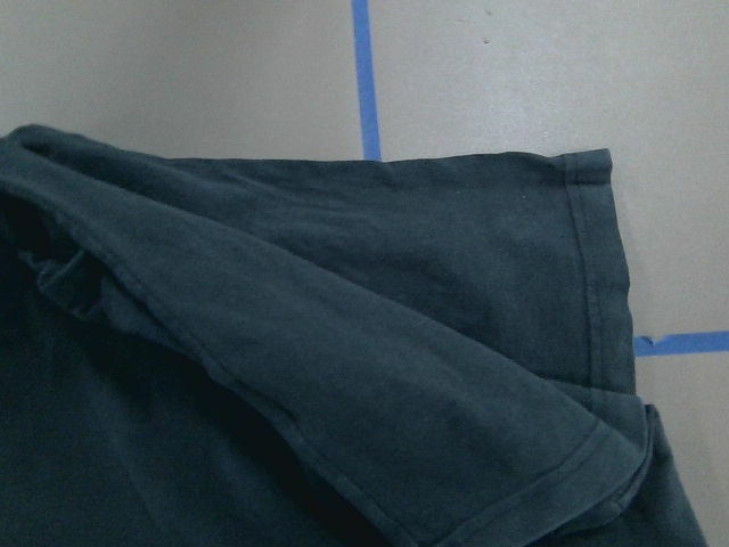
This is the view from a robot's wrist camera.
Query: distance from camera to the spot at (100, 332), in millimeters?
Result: approx. 254 mm
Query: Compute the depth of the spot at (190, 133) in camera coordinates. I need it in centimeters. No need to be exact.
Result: approx. 30 cm
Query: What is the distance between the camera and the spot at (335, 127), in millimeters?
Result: approx. 301 mm
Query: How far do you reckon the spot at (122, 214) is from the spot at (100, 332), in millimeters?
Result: approx. 67 mm
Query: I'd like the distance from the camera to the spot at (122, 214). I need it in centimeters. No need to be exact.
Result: approx. 22 cm
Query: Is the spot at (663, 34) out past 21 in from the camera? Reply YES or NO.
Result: NO
